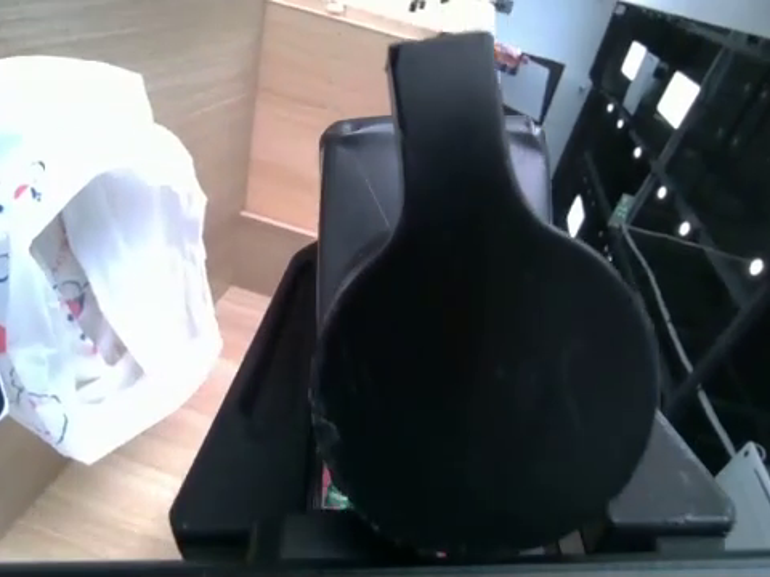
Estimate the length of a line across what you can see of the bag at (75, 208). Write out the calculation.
Real size: about 31.4 cm
Endpoints: (60, 57), (102, 456)
Apparent size = sqrt((102 - 60)^2 + (456 - 57)^2) = 401 px
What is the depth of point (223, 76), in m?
0.65
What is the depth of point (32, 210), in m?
0.32
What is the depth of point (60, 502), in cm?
51.2
